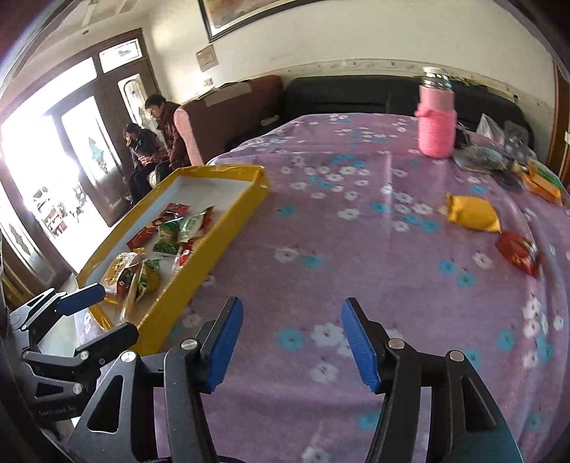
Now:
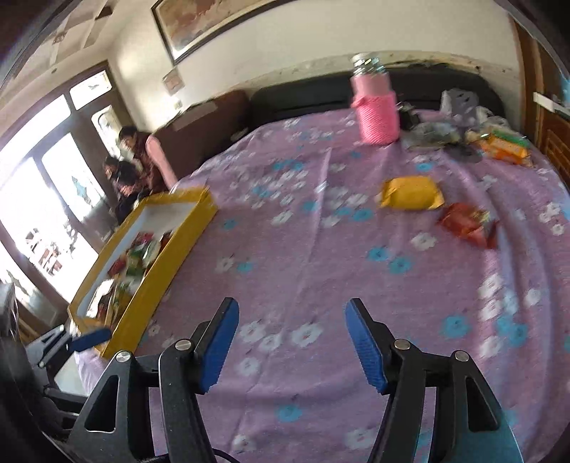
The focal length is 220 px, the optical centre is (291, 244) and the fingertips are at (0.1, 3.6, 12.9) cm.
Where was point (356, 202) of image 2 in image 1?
[422, 212]
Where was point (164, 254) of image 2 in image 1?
[214, 233]
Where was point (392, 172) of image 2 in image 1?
[452, 189]
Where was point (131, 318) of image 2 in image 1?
[165, 304]
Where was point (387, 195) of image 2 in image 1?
[453, 211]
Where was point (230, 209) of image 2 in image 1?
[285, 196]
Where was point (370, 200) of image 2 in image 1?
[435, 212]
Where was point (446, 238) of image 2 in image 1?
[499, 261]
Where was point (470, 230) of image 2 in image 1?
[519, 257]
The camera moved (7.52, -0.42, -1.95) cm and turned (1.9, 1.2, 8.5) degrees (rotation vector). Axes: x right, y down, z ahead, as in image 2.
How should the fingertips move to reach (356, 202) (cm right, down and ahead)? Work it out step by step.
Match in image 1: (422, 212)
Lens distortion: too large to triangulate
Depth by eye ≈ 27.4 cm
Right of the camera ≈ 8.6 cm
Down from the camera ≈ -5.5 cm
Offset = (right, down, depth) - fingertips = (8.6, -5.5, 27.4) - (0.1, 3.6, 12.9) = (8.5, -9.1, 14.5) cm
Between the fingers? no
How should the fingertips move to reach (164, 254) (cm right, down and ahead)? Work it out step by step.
Match in image 1: (214, 233)
Lens distortion: too large to triangulate
Depth by eye ≈ 25.8 cm
Right of the camera ≈ -16.9 cm
Down from the camera ≈ 1.3 cm
Offset = (right, down, depth) - fingertips = (-16.9, 1.3, 25.8) - (0.1, 3.6, 12.9) = (-17.0, -2.3, 12.9) cm
Between the fingers? no
